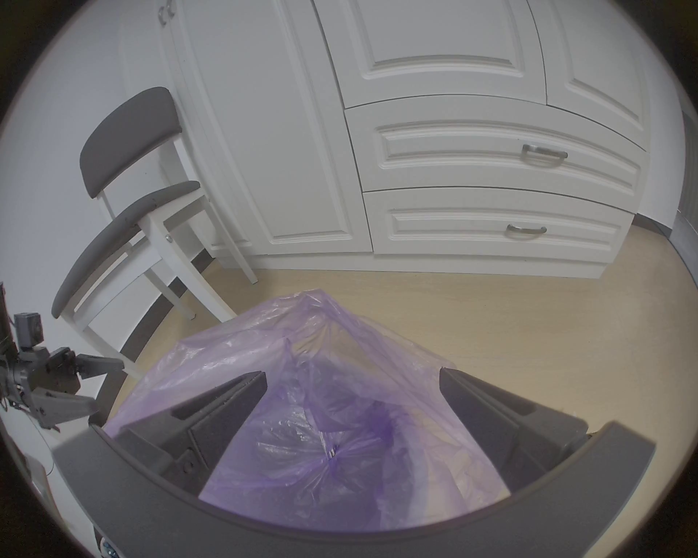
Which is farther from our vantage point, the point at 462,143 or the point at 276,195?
the point at 276,195

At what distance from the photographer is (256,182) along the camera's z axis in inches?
18.08

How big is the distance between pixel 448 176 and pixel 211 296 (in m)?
0.51

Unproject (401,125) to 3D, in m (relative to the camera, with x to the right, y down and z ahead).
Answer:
(0.098, -0.289, 0.287)

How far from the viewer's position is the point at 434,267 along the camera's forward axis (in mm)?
524

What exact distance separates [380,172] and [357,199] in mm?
87

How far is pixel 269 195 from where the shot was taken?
48.5 centimetres

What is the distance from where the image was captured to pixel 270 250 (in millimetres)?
650

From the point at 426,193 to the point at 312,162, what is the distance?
265 mm

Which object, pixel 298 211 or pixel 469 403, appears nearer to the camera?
pixel 469 403

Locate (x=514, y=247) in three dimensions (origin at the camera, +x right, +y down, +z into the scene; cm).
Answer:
(42.1, -8.2, 38.2)

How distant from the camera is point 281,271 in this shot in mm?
721

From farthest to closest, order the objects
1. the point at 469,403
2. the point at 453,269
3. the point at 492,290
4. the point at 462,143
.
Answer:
the point at 453,269 → the point at 492,290 → the point at 462,143 → the point at 469,403

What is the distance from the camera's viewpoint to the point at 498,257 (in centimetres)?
42.9

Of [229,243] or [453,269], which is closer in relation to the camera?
[453,269]

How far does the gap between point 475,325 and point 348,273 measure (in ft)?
1.32

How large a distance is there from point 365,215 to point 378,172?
0.12 m

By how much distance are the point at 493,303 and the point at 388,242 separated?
1.053ft

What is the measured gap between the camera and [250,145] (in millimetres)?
381

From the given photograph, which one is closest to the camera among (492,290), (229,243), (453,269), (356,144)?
(356,144)

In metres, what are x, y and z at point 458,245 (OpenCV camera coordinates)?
(0.278, -0.086, 0.435)

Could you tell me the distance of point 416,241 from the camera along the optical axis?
1.526ft

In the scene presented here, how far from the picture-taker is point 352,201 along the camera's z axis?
1.432ft
